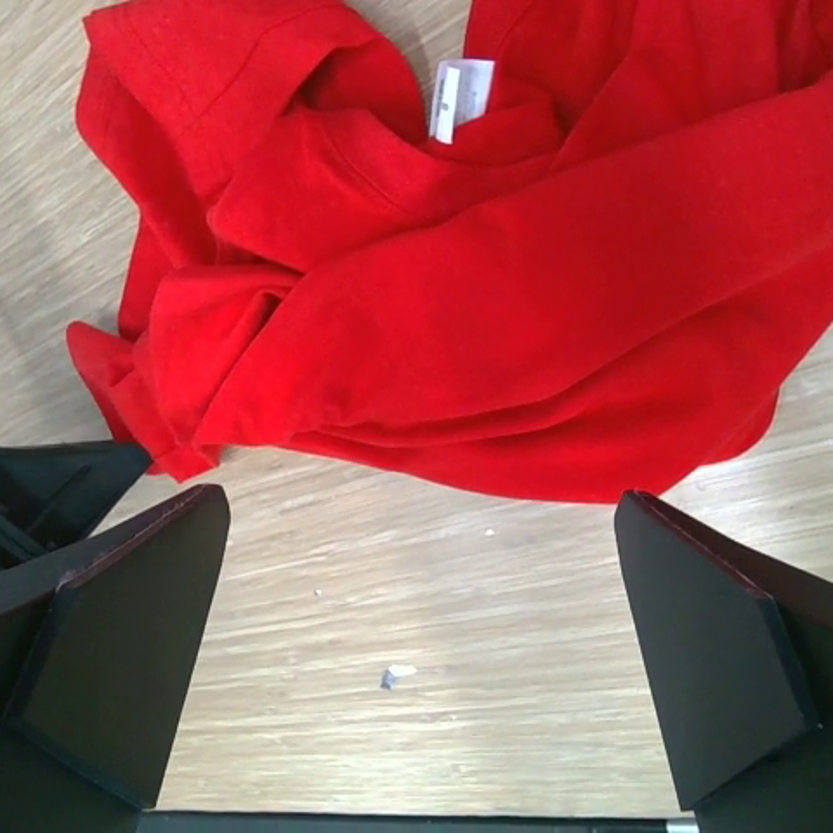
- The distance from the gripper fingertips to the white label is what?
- Something like 6.3in.
